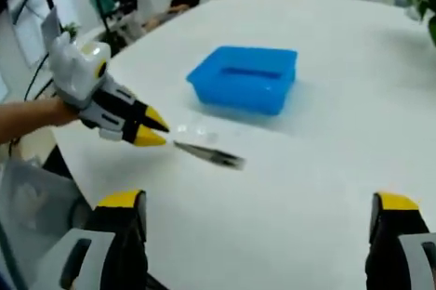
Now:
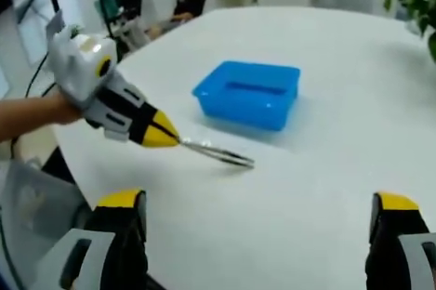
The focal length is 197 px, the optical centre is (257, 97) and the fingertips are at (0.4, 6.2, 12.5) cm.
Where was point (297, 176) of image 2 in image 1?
[296, 162]
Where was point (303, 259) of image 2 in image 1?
[303, 253]
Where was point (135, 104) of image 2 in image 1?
[127, 102]
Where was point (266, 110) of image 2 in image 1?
[262, 94]
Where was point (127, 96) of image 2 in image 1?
[120, 95]
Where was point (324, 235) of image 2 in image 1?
[324, 227]
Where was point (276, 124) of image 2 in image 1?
[273, 108]
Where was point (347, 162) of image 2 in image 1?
[345, 148]
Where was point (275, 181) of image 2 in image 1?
[273, 169]
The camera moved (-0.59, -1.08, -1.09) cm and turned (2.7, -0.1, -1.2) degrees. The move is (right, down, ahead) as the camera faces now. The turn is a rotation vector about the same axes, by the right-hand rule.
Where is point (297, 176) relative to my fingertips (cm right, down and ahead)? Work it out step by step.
In image 1: (296, 162)
Lens distortion: small
Corrected for the turn = (296, 162) rotated by (-2.7, 0.1, 1.2) degrees = (296, 173)
Disparity in y = 173 - 176 = -3 px, too small to triangulate
Depth ≈ 24.8 cm
Right of the camera ≈ 5.5 cm
Down from the camera ≈ 10.7 cm
Offset = (right, down, depth) - fingertips = (5.5, 10.7, 24.8) - (0.4, 6.2, 12.5) = (5.1, 4.5, 12.3) cm
Would the fingertips close on that exact spot? no
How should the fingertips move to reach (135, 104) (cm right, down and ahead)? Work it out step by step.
In image 1: (127, 102)
Lens distortion: too large to triangulate
Depth ≈ 21.3 cm
Right of the camera ≈ -15.3 cm
Down from the camera ≈ 0.9 cm
Offset = (right, down, depth) - fingertips = (-15.3, 0.9, 21.3) - (0.4, 6.2, 12.5) = (-15.7, -5.3, 8.8) cm
Would the fingertips close on that exact spot? no
